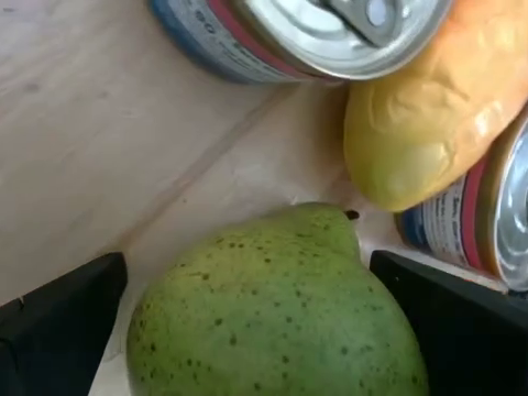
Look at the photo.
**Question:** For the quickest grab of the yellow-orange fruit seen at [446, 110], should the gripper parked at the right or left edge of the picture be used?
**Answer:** Right.

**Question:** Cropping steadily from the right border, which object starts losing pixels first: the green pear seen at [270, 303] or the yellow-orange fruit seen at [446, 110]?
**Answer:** The yellow-orange fruit.

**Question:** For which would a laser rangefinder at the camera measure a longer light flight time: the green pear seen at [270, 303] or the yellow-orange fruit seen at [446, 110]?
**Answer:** The yellow-orange fruit.

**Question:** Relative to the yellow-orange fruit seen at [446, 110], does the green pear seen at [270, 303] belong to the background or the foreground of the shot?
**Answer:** The foreground.

